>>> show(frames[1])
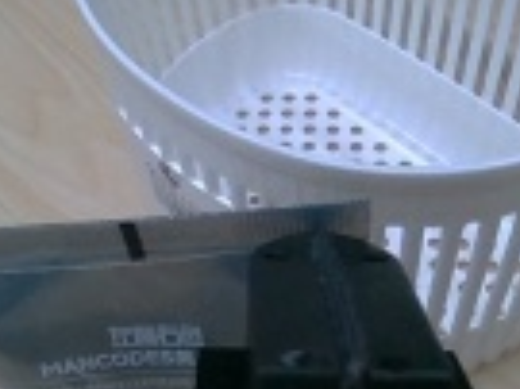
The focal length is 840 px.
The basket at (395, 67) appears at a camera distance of 29.6 cm.
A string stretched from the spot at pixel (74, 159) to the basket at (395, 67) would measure 12.0 cm.
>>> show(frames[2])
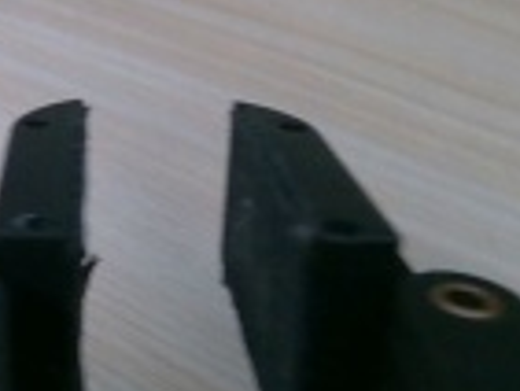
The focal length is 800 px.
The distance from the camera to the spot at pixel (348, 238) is 7.6 cm.
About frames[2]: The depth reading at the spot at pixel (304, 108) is 16.7 cm.
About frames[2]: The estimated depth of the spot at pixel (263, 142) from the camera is 9.1 cm.
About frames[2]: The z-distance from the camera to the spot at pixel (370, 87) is 17.1 cm.
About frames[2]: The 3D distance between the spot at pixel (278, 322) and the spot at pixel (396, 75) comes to 10.0 cm.
